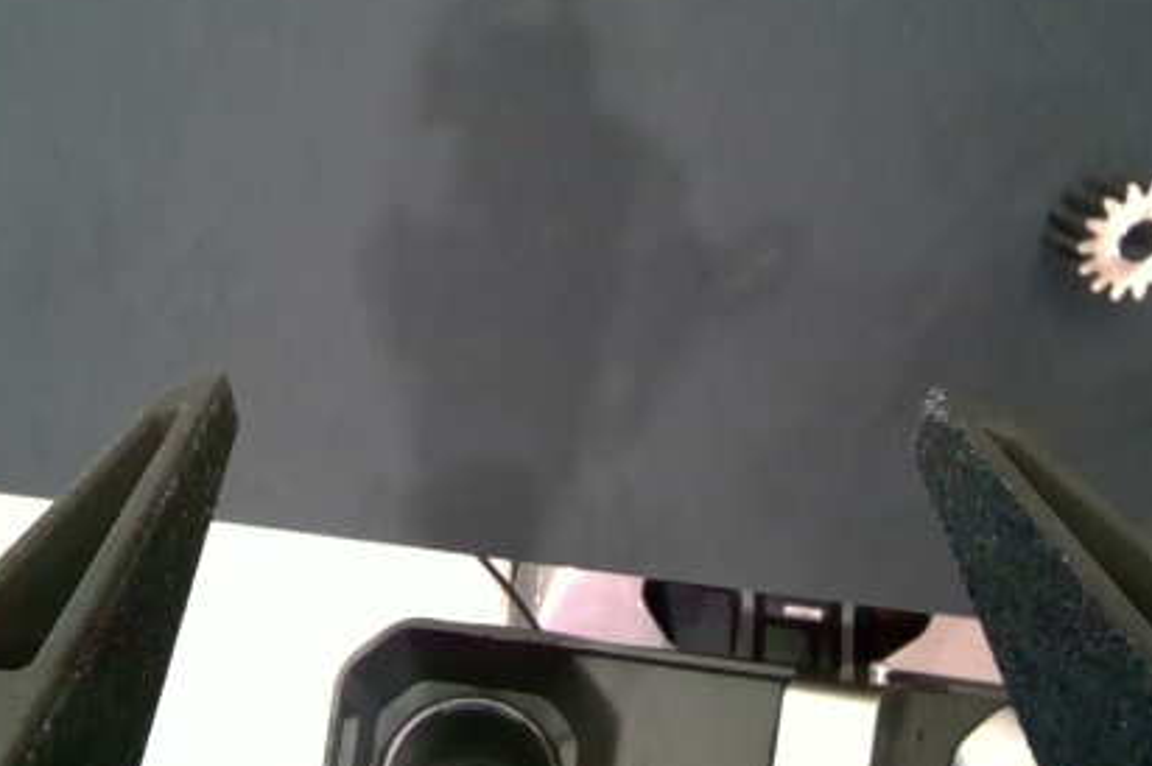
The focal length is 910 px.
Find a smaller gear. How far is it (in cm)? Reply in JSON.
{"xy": [1125, 225], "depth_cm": 31.1}
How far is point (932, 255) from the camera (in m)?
0.342
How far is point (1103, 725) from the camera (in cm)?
8.6
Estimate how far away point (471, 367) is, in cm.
36.7
